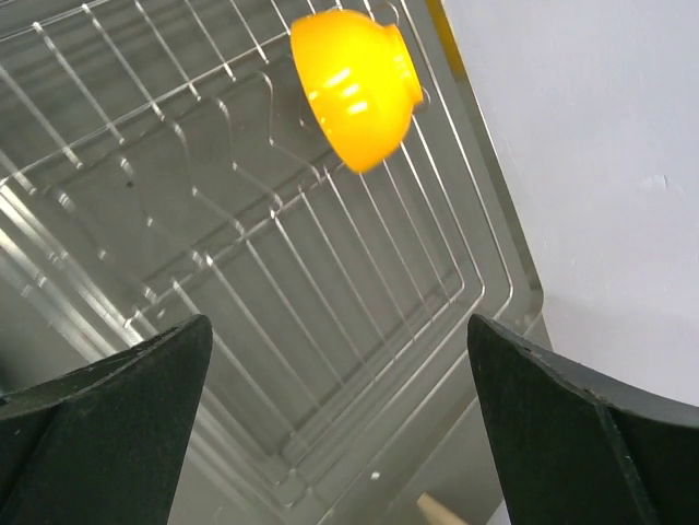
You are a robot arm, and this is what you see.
Camera-to-spot at (x=414, y=275) range? 0.462 metres
Camera-to-spot at (x=581, y=177) range? 0.457 metres
Camera-to-spot at (x=410, y=411) range? 0.483 metres
Camera-to-spot at (x=581, y=327) range? 0.581 metres
Camera-to-spot at (x=283, y=377) range? 0.385 metres
Camera-to-spot at (x=209, y=117) range? 0.324 metres
Need depth of the spot at (x=434, y=360) from the camera. 0.495 metres
